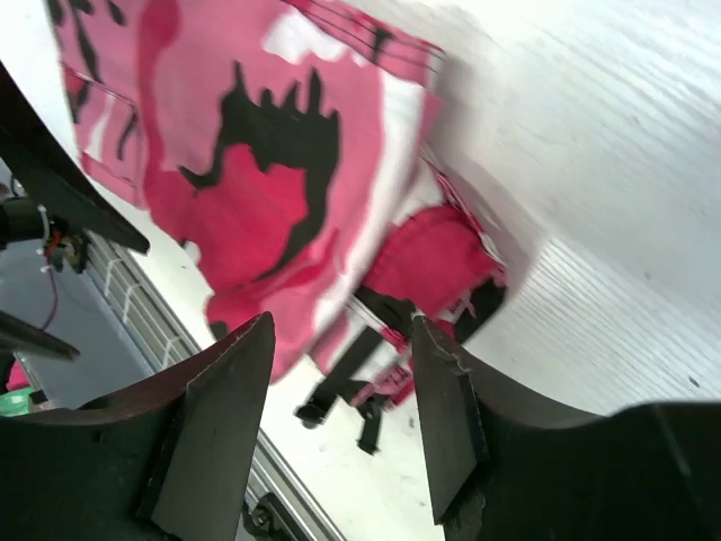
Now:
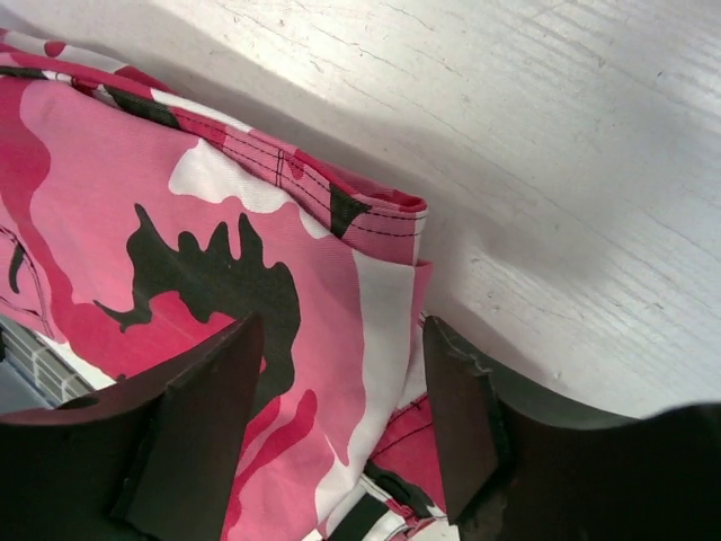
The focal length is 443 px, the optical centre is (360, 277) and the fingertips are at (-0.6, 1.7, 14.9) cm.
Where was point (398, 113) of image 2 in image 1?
out of view
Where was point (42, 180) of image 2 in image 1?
[168, 45]
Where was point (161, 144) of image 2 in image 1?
[263, 8]
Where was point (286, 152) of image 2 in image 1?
[352, 14]
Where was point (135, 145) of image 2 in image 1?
[244, 10]
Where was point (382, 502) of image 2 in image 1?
[378, 331]
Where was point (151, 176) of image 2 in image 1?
[250, 35]
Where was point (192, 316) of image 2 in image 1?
[256, 167]
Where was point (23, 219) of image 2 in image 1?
[144, 84]
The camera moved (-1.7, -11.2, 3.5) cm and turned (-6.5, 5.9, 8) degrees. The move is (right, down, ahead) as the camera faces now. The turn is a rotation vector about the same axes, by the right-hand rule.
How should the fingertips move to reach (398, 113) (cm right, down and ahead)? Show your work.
In image 1: out of view, so can't triangulate
Estimated depth ≈ 16.9 cm
Right of the camera = (x − centre x) × depth / focal length = (398 − 360) × 16.9 / 443 = 1.4 cm
Down from the camera = (y − centre y) × depth / focal length = (113 − 277) × 16.9 / 443 = -6.3 cm
Offset = (right, down, depth) − fingertips = (1.4, -6.3, 16.9) − (-0.6, 1.7, 14.9) = (2.0, -8.0, 2.0) cm
Between the fingers? no
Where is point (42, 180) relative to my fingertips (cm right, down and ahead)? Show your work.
In image 1: (168, 45)
Lens distortion: small
Without the rotation = (168, 45) rotated by (6.5, -5.9, -8) degrees = (56, -2)
Disparity in y = -2 − 180 = -182 px
Pixels from centre = -2 − 277 = -279 px
Depth = (focal length × move down − pixels from centre × move ahead) / disparity = (443 × (-11.2) − (-279) × 3.5) / (-182) = (-4961.6 − (-976.5)) / (-182) = -3985.1 / (-182) = 21.9 cm
Right of the camera ≈ -16.0 cm
Down from the camera ≈ -4.8 cm
Offset = (right, down, depth) − fingertips = (-16.0, -4.8, 21.9) − (-0.6, 1.7, 14.9) = (-15.4, -6.5, 7.0) cm
Between the fingers? no
